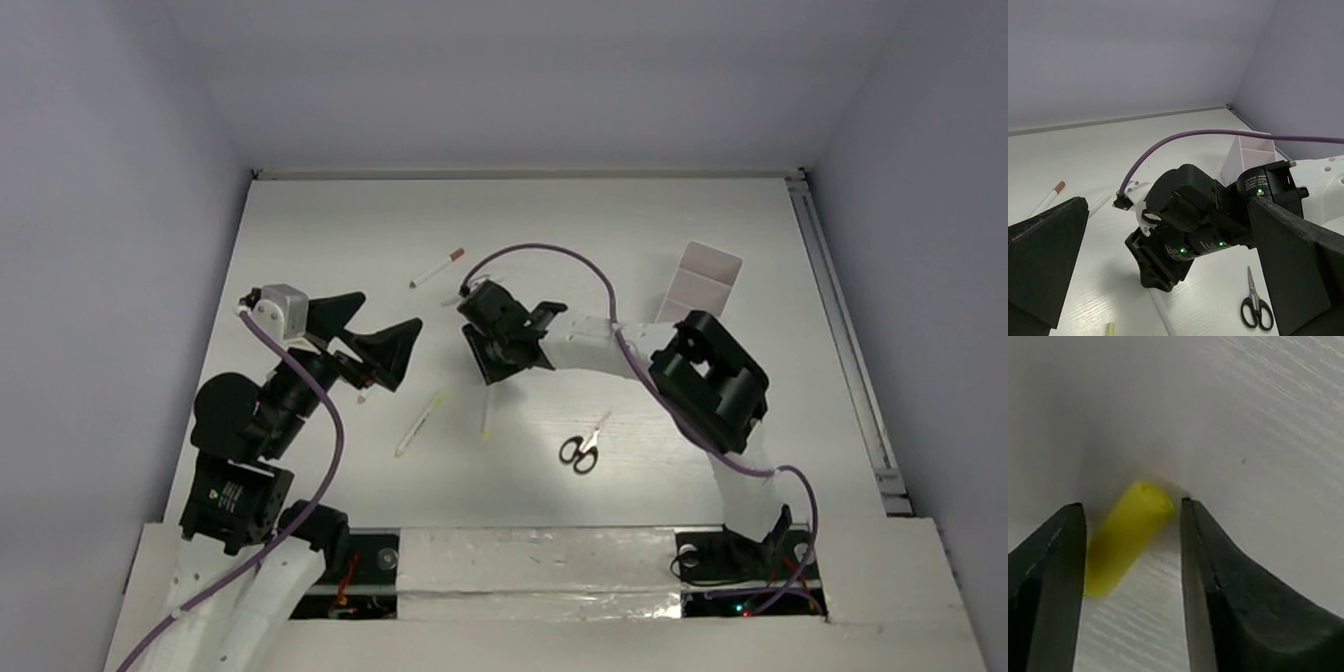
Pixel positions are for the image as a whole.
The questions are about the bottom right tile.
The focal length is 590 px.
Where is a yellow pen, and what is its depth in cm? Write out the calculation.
Position in the image: (1120, 541)
Endpoints: (1102, 523), (1139, 555)
Apparent size = sqrt((1139 - 1102)^2 + (555 - 523)^2) = 49 px
Actual size: about 1.3 cm
Distance from the camera = focal length * actual size / apparent size = 590 * 1.3 / 49 = 15.7 cm
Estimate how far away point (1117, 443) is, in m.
0.148
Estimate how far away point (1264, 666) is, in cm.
4.3
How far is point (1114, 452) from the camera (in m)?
0.149
